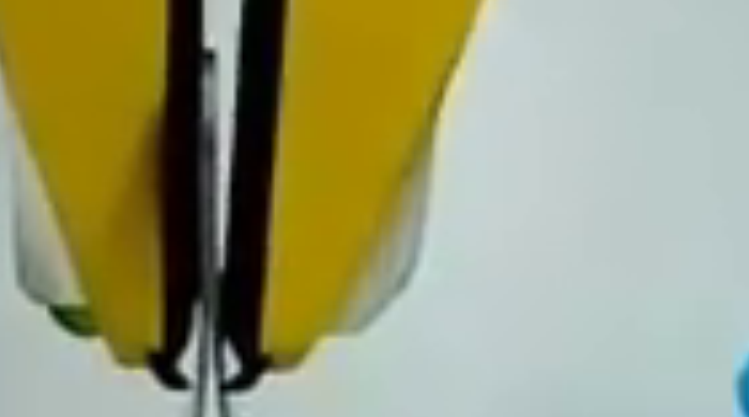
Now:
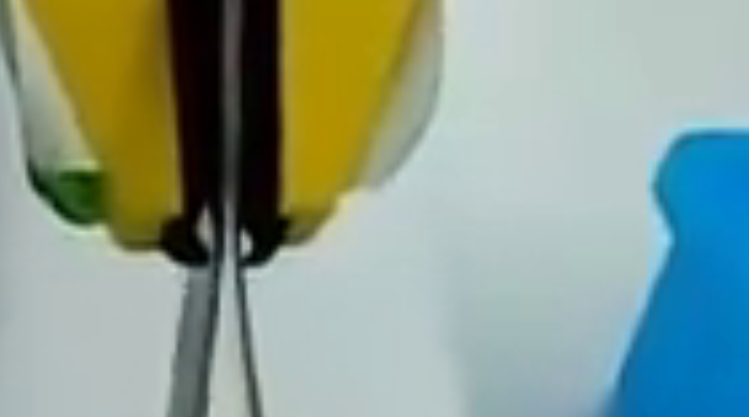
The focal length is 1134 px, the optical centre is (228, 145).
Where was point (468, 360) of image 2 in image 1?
out of view
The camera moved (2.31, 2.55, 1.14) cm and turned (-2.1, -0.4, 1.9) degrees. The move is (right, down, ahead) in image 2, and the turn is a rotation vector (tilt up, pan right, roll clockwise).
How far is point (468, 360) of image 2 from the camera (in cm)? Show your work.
In image 1: out of view, so can't triangulate
Depth ≈ 19.9 cm
